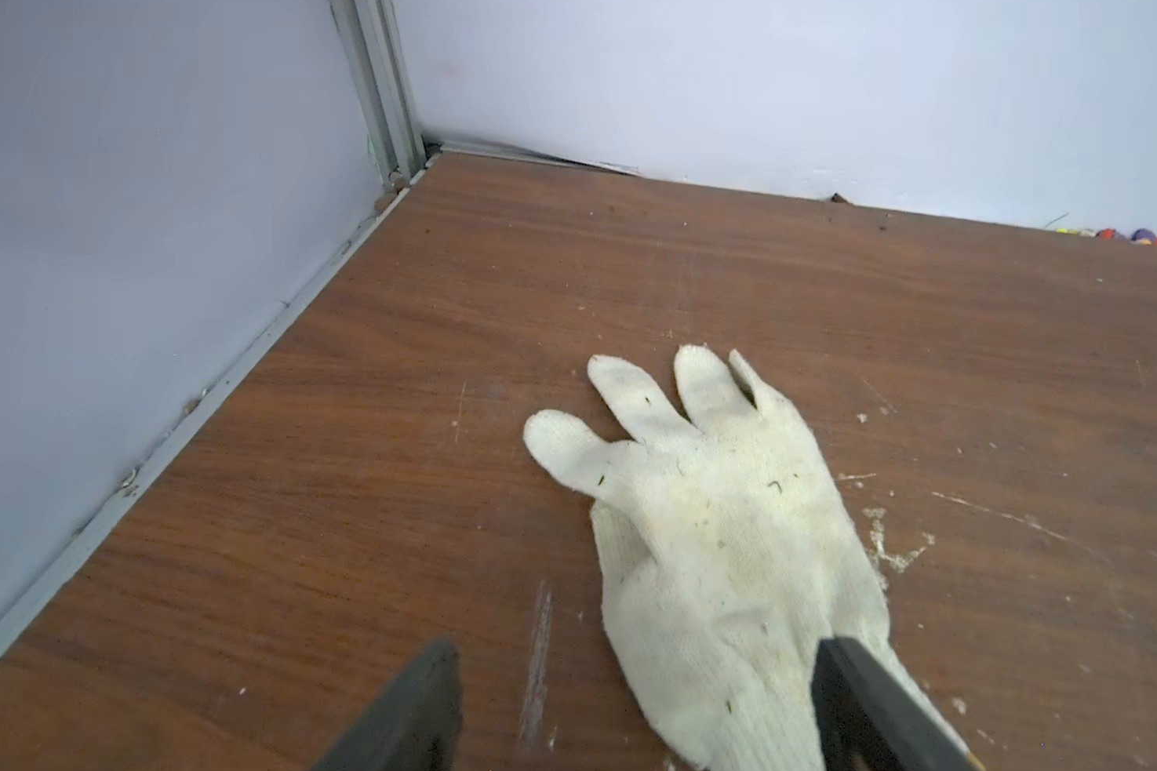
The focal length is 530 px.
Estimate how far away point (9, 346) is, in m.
0.22
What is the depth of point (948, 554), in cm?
22.0
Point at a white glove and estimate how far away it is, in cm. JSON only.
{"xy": [721, 539], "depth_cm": 21.1}
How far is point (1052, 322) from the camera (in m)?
0.33
